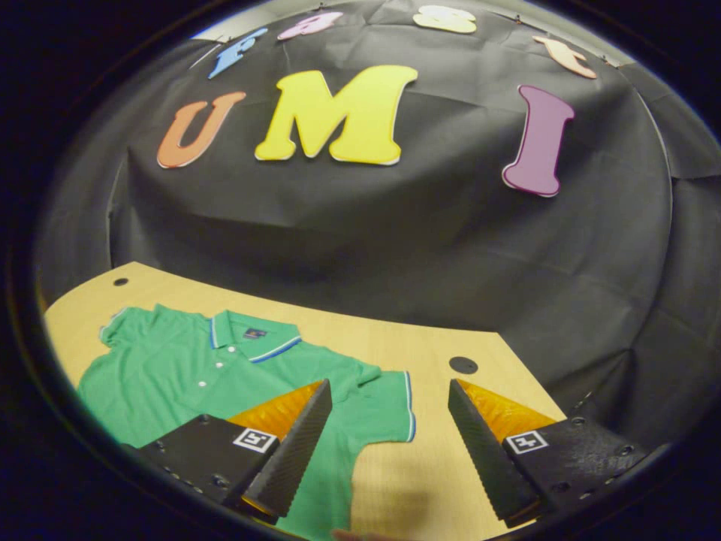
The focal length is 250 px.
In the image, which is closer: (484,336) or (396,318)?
(484,336)

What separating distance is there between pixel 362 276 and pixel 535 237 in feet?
1.302

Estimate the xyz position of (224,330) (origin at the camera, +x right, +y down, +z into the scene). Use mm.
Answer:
(-242, 113, 357)

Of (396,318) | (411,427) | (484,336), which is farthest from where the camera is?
(396,318)

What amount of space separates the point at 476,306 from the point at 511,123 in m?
0.486

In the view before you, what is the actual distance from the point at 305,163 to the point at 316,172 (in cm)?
4.0

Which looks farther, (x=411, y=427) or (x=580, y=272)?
(x=580, y=272)

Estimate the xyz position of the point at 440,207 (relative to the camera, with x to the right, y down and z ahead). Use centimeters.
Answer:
(15.6, -14.4, 44.4)

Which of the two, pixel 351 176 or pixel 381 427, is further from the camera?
pixel 351 176

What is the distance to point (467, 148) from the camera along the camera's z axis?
0.383m

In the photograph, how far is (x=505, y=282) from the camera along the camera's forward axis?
1.515 ft

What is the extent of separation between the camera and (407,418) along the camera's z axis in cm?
23.9

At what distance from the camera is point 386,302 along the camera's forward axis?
0.542 meters

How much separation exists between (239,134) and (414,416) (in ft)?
2.496

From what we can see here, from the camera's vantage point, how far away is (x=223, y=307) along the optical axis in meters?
0.457

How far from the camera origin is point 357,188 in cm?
46.2

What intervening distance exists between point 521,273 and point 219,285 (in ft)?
2.561

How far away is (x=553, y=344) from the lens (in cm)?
41.4

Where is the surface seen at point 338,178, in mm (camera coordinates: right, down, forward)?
(-51, -216, 464)

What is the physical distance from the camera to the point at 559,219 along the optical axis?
37.4cm

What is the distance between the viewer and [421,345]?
1.389 feet

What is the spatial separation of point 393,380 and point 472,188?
0.421m

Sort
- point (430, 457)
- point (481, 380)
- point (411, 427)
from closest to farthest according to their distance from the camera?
point (430, 457) → point (411, 427) → point (481, 380)
